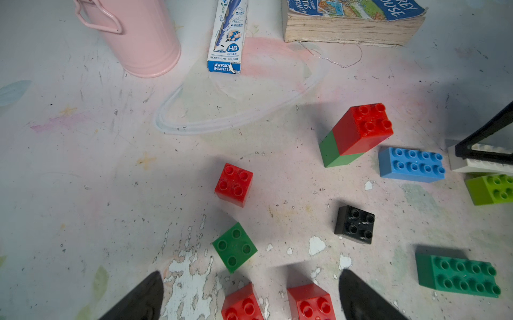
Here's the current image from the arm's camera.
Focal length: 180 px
how do i move the hand so it points straight at the book at (378, 22), left/right and up/down
Use millimeters. Return JSON. Positive means right and up.
=> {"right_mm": 185, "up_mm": 150}
fingertips to the book at (378, 22), forward component along the gripper's axis only, in millimeters? Return JSON.
=> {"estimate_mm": 262}
You're looking through the wrist camera. How would you move to aim straight at the pink cup, in millimeters? Return JSON. Use signs: + is right and up.
=> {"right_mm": -132, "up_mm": 135}
In image terms, is the small green brick at (234, 246) left of the end effector? Return JSON.
=> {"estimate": true}
Given the gripper's current pointing direction, how far ahead of the fingertips is the pink cup, in millimeters? Return JSON.
=> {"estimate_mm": 192}
